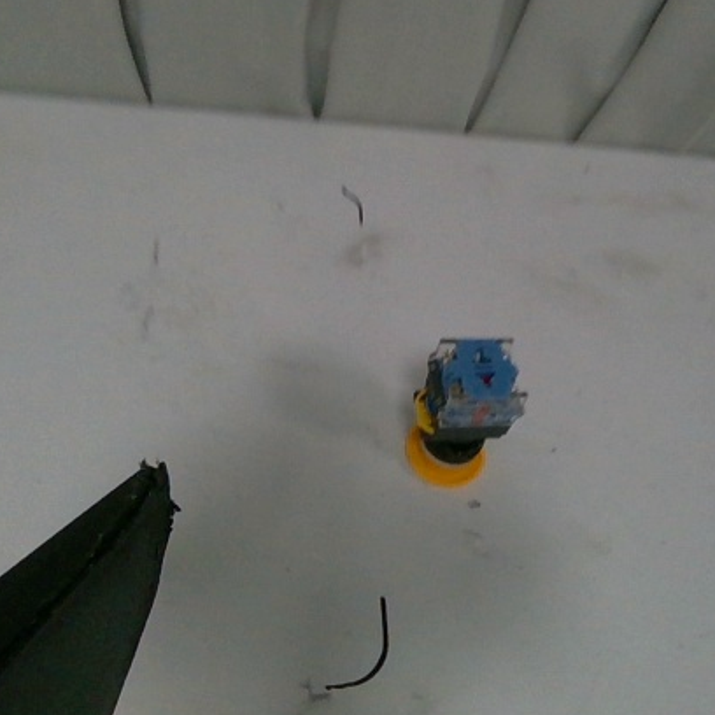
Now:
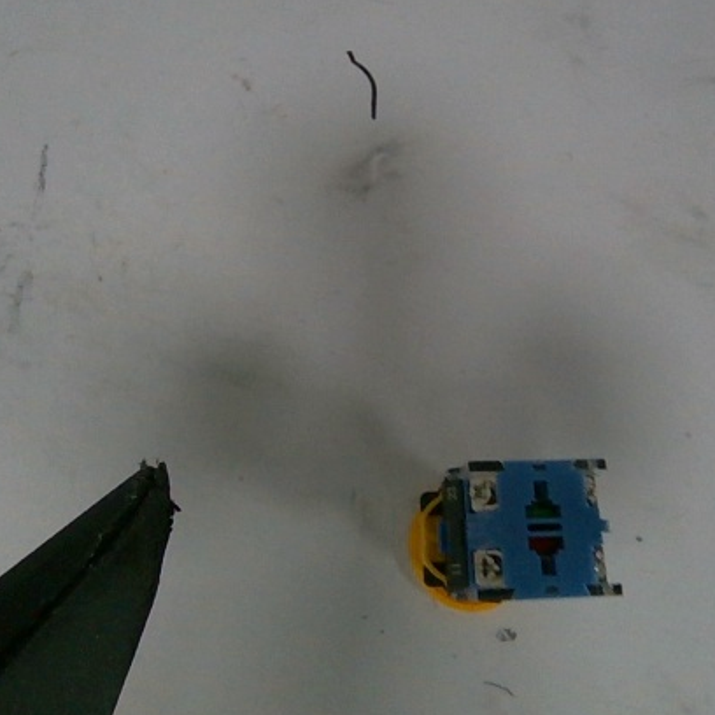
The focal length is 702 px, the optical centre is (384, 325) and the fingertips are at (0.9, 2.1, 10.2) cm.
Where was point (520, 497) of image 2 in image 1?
[469, 355]
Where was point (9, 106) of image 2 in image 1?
[131, 218]
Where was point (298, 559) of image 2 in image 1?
[335, 463]
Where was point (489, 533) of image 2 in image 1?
[454, 370]
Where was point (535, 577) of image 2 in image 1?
[481, 388]
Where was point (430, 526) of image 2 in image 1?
[422, 406]
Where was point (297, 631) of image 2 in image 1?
[337, 504]
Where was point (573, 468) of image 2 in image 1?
[496, 343]
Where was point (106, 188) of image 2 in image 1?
[197, 262]
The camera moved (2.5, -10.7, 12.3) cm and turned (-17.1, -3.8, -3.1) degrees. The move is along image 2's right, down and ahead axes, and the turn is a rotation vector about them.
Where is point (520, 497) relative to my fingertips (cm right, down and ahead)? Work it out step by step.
Match in image 1: (469, 355)
Lens distortion: small
Without the rotation = (469, 355) rotated by (17.1, 3.8, 3.1) degrees = (525, 147)
Shift in y = 147 - 497 = -350 px
Pixels from centre = 147 - 325 = -178 px
Depth = (focal length * move down - pixels from centre * move ahead) / shift = (702 * (-10.7) - (-178) * 12.3) / (-350) = (-7511.4 - (-2189.4)) / (-350) = -5322 / (-350) = 15.2 cm
Right of the camera = (x - centre x) * depth / focal length = (520 - 384) * 15.2 / 702 = 2.9 cm
Down from the camera = (y - centre y) * depth / focal length = (497 - 325) * 15.2 / 702 = 3.7 cm
Offset = (right, down, depth) - fingertips = (2.9, 3.7, 15.2) - (0.9, 2.1, 10.2) = (2.0, 1.6, 5.0) cm
Between the fingers? no
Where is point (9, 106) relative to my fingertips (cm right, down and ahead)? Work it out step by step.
Match in image 1: (131, 218)
Lens distortion: small
Without the rotation = (131, 218) rotated by (17.1, 3.8, 3.1) degrees = (173, -23)
Shift in x = 173 - 9 = 164 px
Pixels from centre = 173 - 384 = -211 px
Depth = (focal length * move right - pixels from centre * move ahead) / shift = (702 * 2.5 - (-211) * 12.3) / 164 = (1755 - (-2595.3)) / 164 = 4350.3 / 164 = 26.5 cm
Right of the camera ≈ -14.3 cm
Down from the camera ≈ -8.4 cm
Offset = (right, down, depth) - fingertips = (-14.3, -8.4, 26.5) - (0.9, 2.1, 10.2) = (-15.2, -10.5, 16.3) cm
Between the fingers? no
